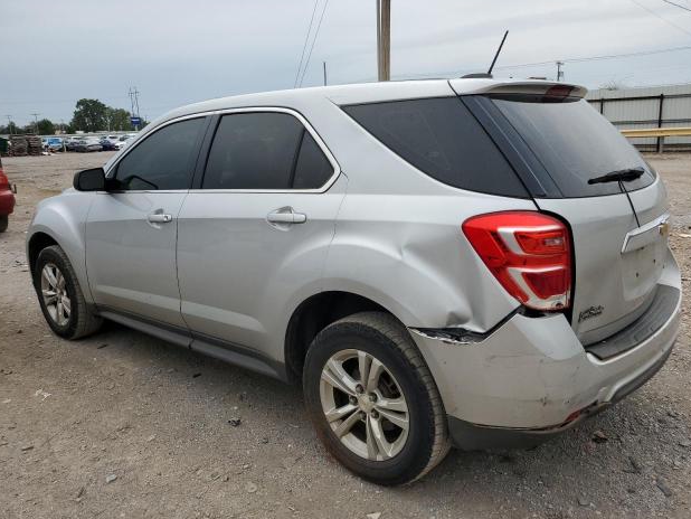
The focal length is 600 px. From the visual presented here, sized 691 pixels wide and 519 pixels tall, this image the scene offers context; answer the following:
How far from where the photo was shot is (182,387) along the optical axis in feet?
12.5

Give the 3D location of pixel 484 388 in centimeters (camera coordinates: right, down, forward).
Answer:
(52, 48, 221)

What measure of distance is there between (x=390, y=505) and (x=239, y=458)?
835 mm

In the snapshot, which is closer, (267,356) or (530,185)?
(530,185)

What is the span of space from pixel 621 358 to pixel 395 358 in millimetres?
882

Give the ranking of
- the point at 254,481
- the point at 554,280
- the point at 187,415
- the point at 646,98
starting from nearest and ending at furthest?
the point at 554,280 < the point at 254,481 < the point at 187,415 < the point at 646,98

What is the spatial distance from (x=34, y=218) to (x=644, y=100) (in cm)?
2429

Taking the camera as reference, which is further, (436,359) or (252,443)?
(252,443)

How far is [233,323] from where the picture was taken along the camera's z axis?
3159 mm

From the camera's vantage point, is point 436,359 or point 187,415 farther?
point 187,415

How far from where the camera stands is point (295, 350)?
2.95m

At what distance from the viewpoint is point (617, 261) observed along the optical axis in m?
2.37

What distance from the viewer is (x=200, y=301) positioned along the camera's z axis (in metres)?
3.33

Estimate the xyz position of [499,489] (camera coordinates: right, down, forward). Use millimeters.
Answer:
(682, 1020, 2648)

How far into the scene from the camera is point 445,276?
2.24 m

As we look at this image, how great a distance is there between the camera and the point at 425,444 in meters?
2.40

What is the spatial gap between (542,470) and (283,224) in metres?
1.67

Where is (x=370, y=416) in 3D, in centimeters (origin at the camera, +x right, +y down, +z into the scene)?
(11, 69, 261)

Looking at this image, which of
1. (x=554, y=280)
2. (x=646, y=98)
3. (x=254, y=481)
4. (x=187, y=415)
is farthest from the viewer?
(x=646, y=98)

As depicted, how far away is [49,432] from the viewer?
10.8ft

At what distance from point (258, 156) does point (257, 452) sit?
59.8 inches

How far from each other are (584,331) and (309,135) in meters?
1.51

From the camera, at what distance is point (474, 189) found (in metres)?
2.28
